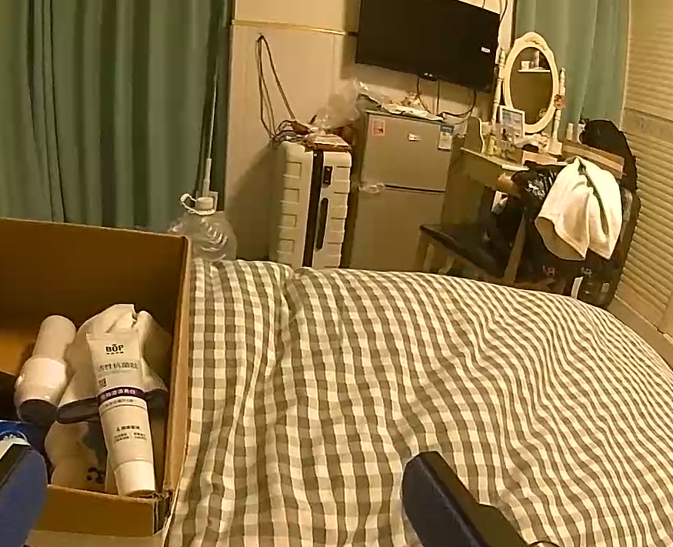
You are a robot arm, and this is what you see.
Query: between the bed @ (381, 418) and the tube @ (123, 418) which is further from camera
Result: bed
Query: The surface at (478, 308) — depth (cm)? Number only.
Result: 56.1
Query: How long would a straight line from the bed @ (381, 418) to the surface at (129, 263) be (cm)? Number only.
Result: 23.8
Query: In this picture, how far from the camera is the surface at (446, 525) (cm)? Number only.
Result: 8.6
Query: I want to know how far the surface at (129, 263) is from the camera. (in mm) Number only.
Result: 351
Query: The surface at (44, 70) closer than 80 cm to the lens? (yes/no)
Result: No.
